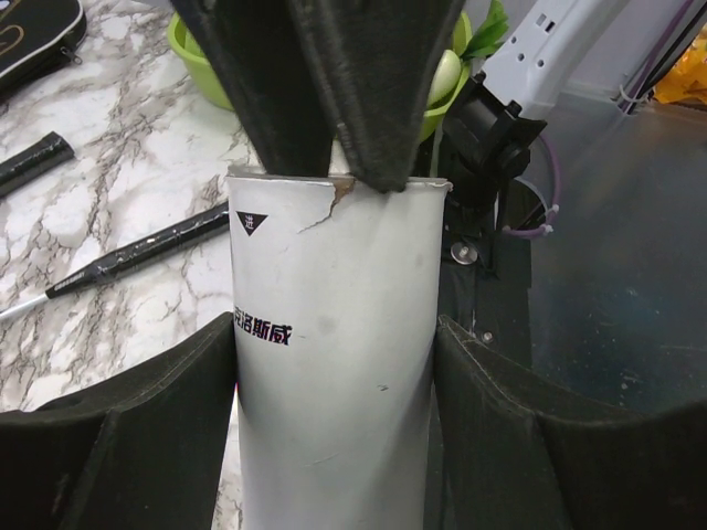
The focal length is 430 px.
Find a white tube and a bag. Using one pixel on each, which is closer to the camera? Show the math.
White tube: pixel (337, 258), depth ≈ 10.7 cm
Bag: pixel (42, 32), depth ≈ 53.9 cm
Comparison: 10.7 < 53.9
Answer: white tube
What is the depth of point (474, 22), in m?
0.642
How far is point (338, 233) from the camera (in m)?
0.105
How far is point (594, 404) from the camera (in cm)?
7.6
